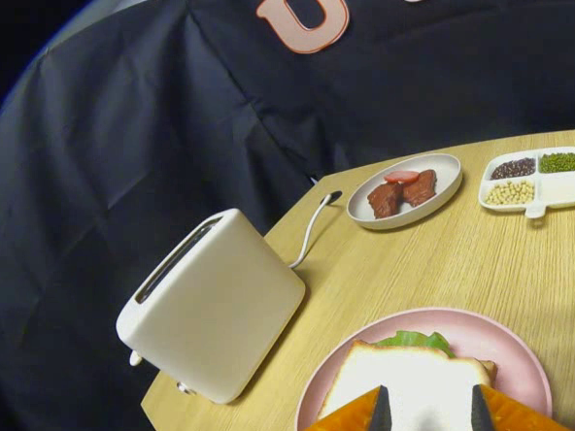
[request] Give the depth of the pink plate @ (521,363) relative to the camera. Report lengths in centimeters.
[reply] That's 15.0 cm.
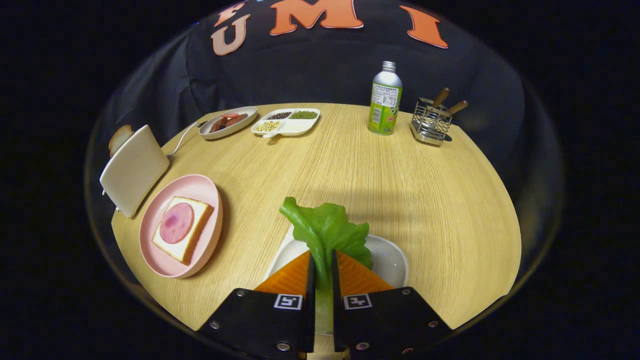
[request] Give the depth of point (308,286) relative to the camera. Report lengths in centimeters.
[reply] That's 8.5 cm.
